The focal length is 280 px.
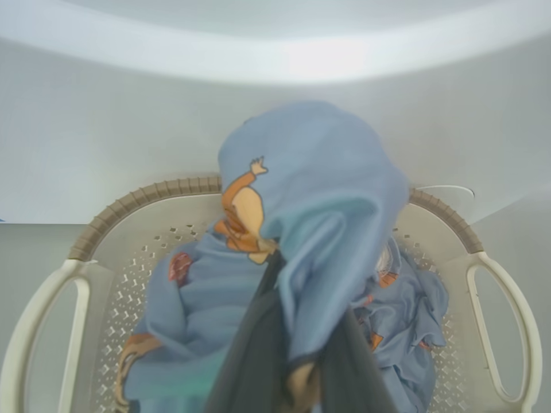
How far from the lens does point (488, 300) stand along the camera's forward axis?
1.086 ft

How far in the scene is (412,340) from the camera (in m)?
0.211

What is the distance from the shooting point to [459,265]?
21.0 centimetres

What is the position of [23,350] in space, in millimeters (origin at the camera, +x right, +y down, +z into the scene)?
(-137, 79, 158)

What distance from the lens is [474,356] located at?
0.594 ft

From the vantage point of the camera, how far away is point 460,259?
0.211 m

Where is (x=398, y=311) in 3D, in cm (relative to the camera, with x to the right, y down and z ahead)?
(9.9, 8.6, 21.6)

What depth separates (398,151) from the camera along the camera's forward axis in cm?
23.1

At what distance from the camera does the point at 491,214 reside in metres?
0.368

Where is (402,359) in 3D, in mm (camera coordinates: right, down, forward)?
(100, 122, 208)

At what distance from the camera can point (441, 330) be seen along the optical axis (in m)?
0.210

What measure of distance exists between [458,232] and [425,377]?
0.390 feet

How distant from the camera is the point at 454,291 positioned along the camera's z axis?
0.690 feet
